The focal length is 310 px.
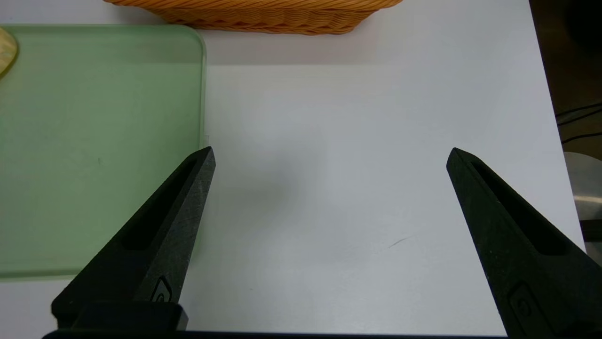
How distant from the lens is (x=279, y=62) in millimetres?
359

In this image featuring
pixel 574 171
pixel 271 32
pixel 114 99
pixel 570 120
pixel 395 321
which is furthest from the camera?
pixel 574 171

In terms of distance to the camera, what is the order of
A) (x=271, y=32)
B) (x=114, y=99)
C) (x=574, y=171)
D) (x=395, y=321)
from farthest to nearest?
1. (x=574, y=171)
2. (x=271, y=32)
3. (x=114, y=99)
4. (x=395, y=321)

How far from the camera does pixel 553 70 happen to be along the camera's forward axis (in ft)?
4.423

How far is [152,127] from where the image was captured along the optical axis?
1.083 feet

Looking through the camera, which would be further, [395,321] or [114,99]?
[114,99]

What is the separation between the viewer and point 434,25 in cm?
38.5

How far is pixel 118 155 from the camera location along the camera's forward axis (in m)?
0.320

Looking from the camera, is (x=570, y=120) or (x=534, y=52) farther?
(x=570, y=120)

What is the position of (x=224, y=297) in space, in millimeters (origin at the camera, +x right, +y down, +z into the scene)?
(-76, 122, 294)

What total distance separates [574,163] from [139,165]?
1554mm

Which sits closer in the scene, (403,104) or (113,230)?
(113,230)

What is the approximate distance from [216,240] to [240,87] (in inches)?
6.74

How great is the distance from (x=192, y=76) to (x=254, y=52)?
0.077m

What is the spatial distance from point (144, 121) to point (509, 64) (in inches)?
17.35

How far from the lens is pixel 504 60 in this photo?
0.379 m

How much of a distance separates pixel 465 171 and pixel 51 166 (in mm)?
379

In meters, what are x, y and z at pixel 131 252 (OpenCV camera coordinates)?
(-0.040, 0.019, 0.071)

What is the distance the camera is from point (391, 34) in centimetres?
37.8

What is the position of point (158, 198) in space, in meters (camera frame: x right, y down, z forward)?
(-0.042, 0.008, 0.088)

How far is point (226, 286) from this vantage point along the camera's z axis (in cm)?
29.7

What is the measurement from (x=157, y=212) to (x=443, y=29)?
417mm

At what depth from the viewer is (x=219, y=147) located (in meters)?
0.330
